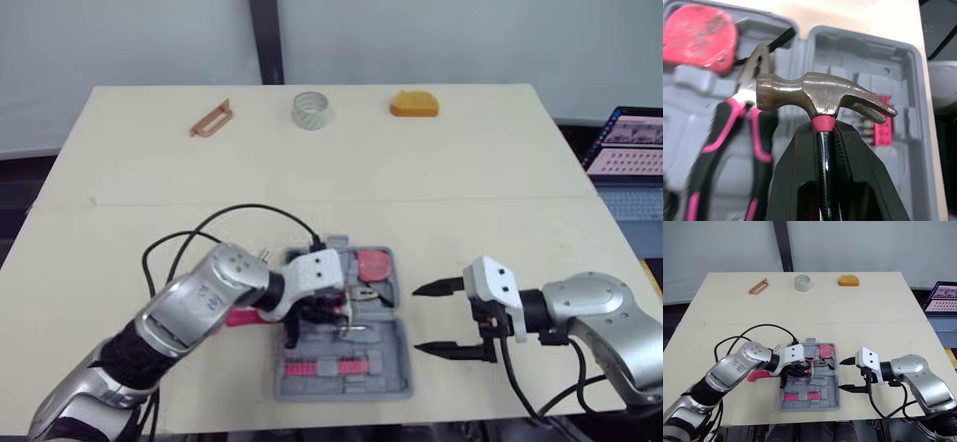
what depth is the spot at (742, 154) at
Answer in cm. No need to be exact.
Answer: It's 15cm away.
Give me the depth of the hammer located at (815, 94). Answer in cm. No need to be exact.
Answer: That's 9cm.
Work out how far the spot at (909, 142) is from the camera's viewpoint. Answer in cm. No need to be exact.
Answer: About 16cm from the camera.
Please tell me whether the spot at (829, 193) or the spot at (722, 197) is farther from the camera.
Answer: The spot at (722, 197), it's more distant.
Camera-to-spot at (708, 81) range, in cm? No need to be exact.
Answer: The depth is 16cm.
